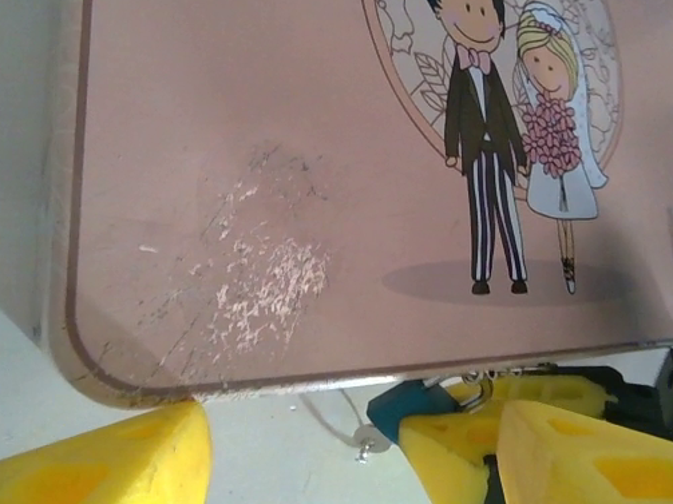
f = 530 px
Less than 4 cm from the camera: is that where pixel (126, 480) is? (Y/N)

N

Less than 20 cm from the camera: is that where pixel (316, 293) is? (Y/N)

Y

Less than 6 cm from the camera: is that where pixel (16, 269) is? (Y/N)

N

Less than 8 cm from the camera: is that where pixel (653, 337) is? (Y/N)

N

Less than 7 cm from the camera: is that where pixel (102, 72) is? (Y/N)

N

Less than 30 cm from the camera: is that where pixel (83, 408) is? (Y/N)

Y

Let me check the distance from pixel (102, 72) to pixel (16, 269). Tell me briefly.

My estimate is 8.9 cm.

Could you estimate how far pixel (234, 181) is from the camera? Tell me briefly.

Somewhere near 10.0 cm.

